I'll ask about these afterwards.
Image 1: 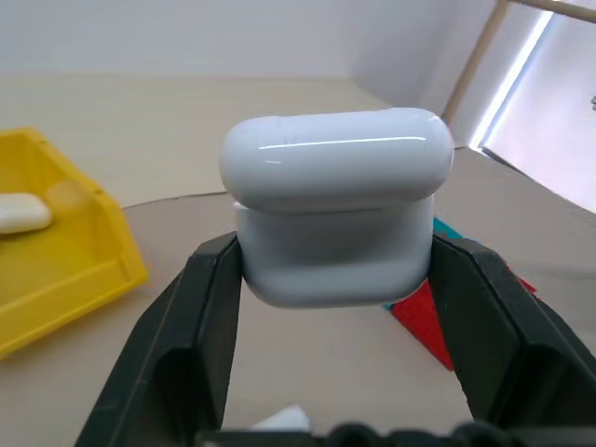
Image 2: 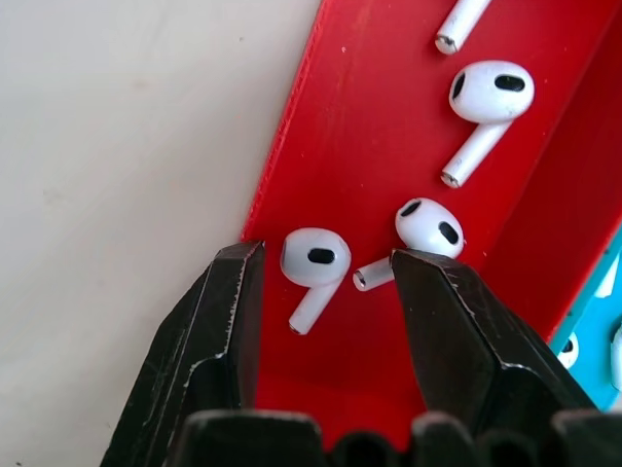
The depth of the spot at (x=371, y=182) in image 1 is 2.9 inches.
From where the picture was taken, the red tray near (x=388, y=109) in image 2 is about 4.1 inches away.
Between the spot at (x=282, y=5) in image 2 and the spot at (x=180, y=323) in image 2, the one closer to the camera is the spot at (x=180, y=323) in image 2.
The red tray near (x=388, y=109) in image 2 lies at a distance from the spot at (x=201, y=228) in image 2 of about 2.3 inches.
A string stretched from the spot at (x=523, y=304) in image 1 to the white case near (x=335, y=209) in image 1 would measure 1.6 inches.
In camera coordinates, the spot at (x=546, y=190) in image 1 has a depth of 27.4 inches.
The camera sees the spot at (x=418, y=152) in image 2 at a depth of 4.3 inches.
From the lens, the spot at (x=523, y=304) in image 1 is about 2.5 inches away.
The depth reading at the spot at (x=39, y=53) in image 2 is 3.5 inches.
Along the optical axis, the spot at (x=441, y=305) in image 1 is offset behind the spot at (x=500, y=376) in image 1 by 1.0 inches.
